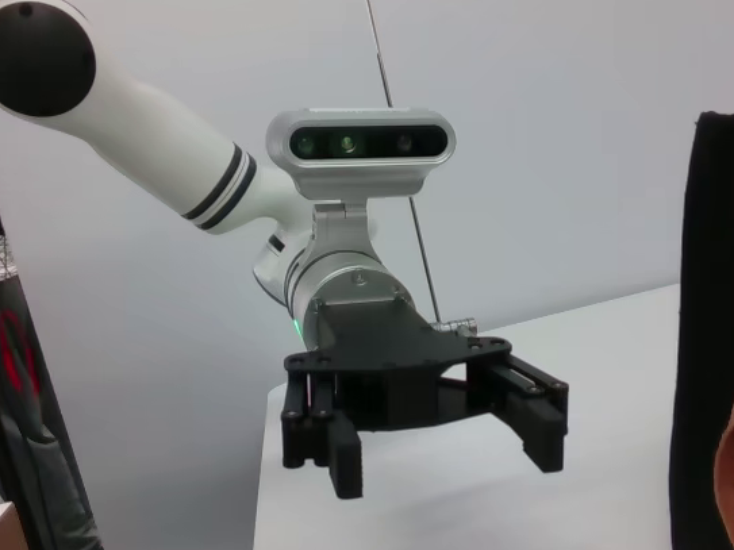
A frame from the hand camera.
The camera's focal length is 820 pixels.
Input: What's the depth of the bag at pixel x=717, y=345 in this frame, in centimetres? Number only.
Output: 30.5
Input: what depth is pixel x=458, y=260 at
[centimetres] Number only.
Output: 88.6
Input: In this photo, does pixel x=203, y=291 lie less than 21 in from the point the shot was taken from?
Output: No
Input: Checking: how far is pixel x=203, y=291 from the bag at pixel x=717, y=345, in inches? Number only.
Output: 25.6
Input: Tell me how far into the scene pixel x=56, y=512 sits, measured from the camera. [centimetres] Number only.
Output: 193.3
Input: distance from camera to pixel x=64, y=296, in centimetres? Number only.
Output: 87.0
